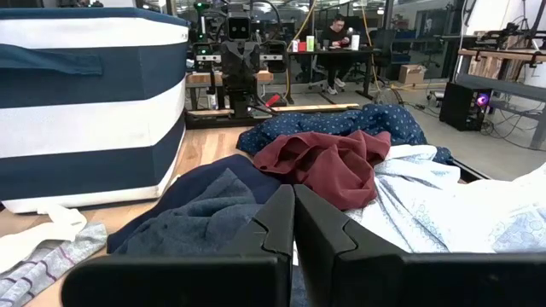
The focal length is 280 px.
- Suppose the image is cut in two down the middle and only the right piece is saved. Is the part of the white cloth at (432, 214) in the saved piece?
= yes
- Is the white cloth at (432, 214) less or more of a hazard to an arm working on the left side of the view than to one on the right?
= less
